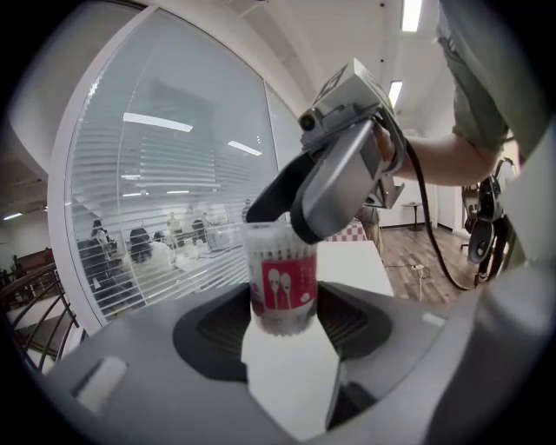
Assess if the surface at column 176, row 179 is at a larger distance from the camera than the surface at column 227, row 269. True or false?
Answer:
False.
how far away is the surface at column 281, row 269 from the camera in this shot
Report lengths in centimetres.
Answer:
6.9 centimetres.
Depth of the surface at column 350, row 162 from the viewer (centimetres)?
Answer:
5.6 centimetres.
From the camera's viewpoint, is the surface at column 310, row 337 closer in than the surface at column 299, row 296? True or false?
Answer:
False.
